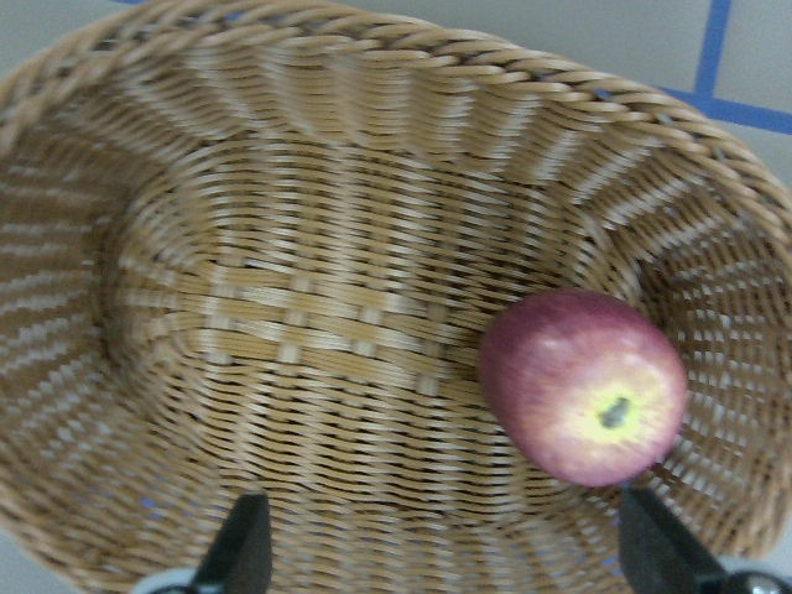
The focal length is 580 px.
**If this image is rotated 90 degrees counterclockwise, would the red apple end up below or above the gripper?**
above

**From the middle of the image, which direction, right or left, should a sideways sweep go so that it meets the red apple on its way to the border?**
right

